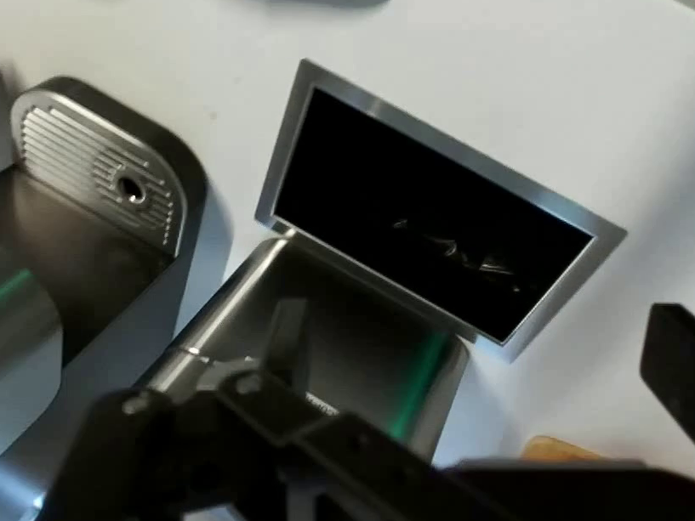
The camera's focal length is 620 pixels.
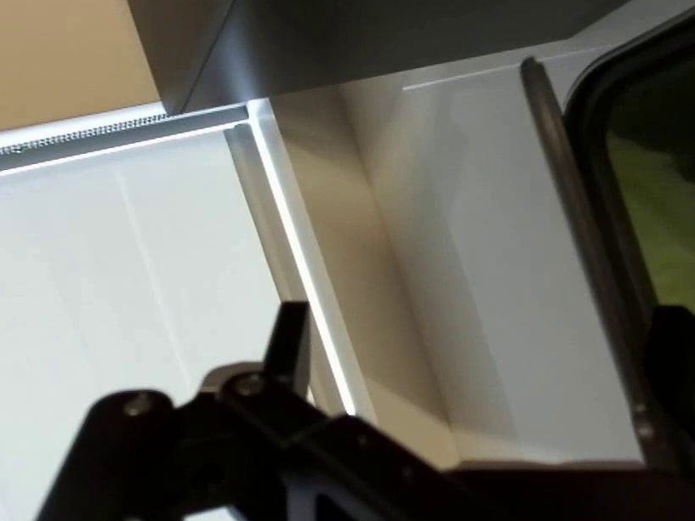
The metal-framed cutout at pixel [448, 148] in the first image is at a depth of 492 mm.
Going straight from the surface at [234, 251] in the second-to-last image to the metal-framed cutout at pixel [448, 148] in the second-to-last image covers 274 mm.
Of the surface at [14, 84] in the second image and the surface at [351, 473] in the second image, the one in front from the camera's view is the surface at [351, 473] in the second image.
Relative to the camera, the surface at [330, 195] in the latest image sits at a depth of 846 mm.
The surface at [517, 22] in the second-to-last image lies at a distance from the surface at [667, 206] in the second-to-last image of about 172 mm.
